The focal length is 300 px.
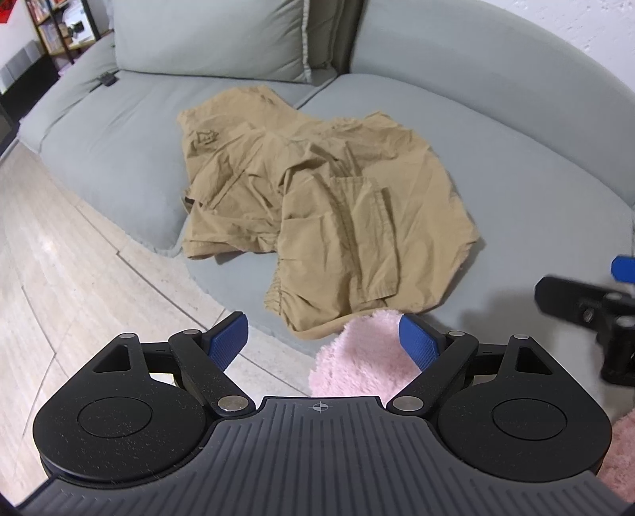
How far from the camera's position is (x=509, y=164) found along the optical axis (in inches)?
19.04

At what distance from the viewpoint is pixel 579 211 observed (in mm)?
427

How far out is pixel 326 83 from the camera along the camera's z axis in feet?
2.119

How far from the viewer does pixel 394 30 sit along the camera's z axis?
1.907ft

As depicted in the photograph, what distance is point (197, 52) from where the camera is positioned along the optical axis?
59.1cm

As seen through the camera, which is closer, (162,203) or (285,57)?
(162,203)

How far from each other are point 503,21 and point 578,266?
0.544m

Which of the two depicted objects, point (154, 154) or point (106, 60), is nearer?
point (154, 154)

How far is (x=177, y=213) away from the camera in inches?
17.55

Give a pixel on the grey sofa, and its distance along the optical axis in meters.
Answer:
(516, 199), 0.437 meters

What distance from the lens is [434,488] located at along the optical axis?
35mm

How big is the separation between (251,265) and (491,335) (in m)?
0.309

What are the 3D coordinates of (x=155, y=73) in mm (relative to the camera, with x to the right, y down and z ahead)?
(-508, -530, 704)

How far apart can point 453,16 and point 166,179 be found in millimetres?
707

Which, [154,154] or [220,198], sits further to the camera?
[154,154]

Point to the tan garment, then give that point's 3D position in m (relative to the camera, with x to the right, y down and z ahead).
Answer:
(318, 199), at (-0.004, -0.045, 0.281)

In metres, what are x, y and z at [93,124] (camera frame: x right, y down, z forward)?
(-0.622, -0.336, 0.593)

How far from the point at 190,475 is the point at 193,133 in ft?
1.780

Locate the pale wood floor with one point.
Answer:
[60,258]

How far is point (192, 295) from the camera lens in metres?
0.715
